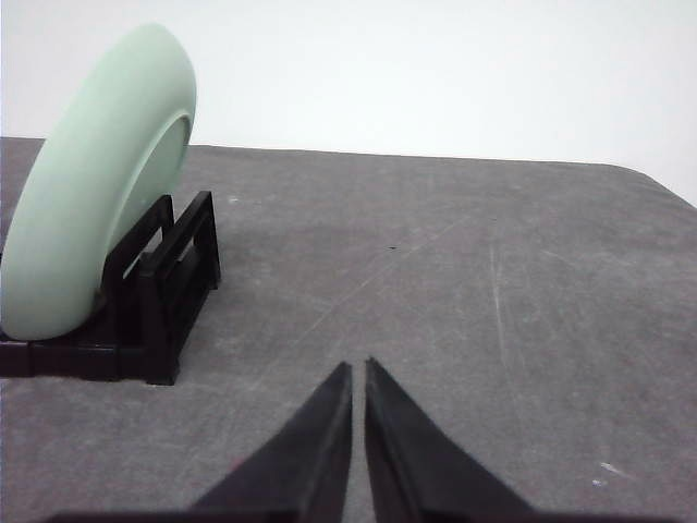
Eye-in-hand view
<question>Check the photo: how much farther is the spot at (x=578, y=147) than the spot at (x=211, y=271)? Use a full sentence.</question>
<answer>Taking the spot at (x=211, y=271) as the reference, the spot at (x=578, y=147) is farther away by 333 millimeters.</answer>
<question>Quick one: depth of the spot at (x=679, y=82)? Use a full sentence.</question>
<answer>The camera is separated from the spot at (x=679, y=82) by 674 millimeters.</answer>
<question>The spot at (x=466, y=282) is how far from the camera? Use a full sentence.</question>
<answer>From where the picture was taken, the spot at (x=466, y=282) is about 419 millimeters away.</answer>
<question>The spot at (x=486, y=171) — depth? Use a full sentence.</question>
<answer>In camera coordinates, the spot at (x=486, y=171) has a depth of 677 millimeters.</answer>
